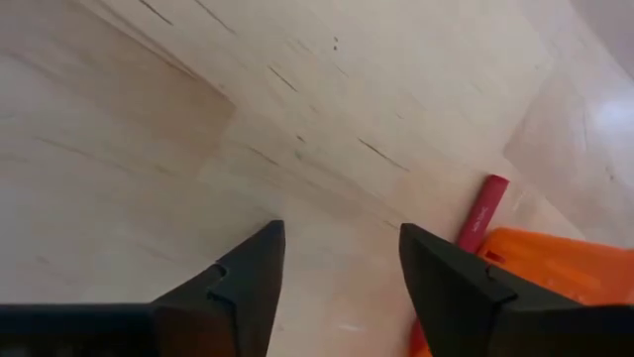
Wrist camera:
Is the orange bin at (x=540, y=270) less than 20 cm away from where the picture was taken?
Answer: Yep.
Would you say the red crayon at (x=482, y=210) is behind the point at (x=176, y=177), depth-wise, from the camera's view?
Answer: Yep.
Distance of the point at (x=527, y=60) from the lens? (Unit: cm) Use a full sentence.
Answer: The distance between the lens and the point at (x=527, y=60) is 12.4 cm.
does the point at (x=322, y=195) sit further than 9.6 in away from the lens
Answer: Nope.
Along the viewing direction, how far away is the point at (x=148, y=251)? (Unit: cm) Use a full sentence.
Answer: The distance from the camera to the point at (x=148, y=251) is 9.0 cm.
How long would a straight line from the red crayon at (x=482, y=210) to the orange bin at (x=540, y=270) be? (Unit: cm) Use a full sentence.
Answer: The red crayon at (x=482, y=210) and the orange bin at (x=540, y=270) are 2.9 cm apart.
